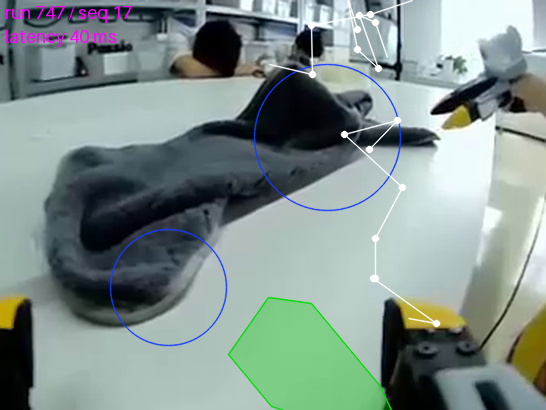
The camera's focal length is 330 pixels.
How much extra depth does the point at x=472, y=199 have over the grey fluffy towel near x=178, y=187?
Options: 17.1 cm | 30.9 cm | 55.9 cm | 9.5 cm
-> 9.5 cm
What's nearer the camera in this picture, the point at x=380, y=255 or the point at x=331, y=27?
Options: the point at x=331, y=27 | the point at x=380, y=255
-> the point at x=380, y=255
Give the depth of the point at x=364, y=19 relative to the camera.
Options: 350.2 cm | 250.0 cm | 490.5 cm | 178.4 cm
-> 490.5 cm
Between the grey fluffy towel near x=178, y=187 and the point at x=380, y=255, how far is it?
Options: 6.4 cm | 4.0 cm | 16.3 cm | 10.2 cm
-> 16.3 cm
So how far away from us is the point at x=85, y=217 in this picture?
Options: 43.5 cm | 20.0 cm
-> 20.0 cm
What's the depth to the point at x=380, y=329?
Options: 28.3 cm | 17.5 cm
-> 17.5 cm
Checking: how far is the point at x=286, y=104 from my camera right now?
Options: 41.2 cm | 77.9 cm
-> 41.2 cm
